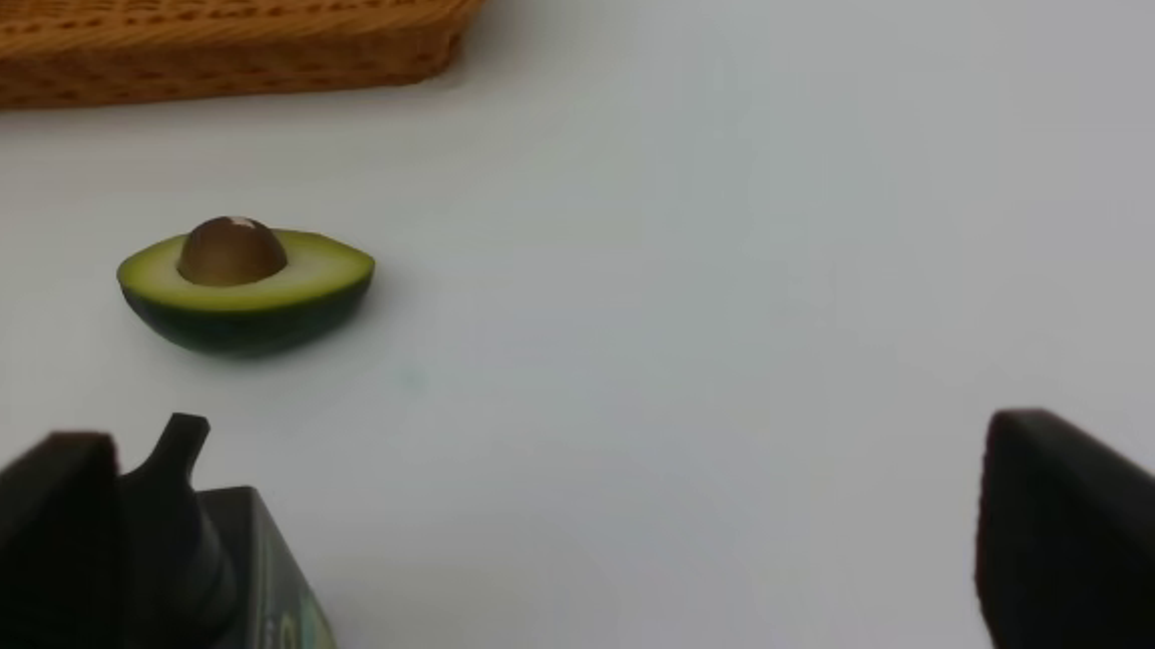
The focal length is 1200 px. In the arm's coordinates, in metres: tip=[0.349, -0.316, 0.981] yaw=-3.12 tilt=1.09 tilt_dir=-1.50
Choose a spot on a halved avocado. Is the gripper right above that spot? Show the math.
Halved avocado: at (269, 313)
Spot straight below the gripper: below the image
Error right in the image ≈ -0.111 m
Error up in the image ≈ 0.183 m
Image right, in the arm's axes = (cos(yaw), sin(yaw)) = (cos(-3.12), sin(-3.12)) = (-1.000, -0.022)
Image up, in the arm's axes = (-sin(yaw), cos(yaw)) = (0.022, -1.000)
Move = error right × image right + error up × image up = -0.111 × (-1.000, -0.022) + 0.183 × (0.022, -1.000) = (0.115, -0.181) m
New position = tip + move = (0.349, -0.316) + (0.115, -0.181) = (0.464, -0.497) m
Length of the move = √(0.115² + (-0.181)²) = 0.214 m
Lined up (within 0.02 m)? 0.214 ≥ 0.02, so no
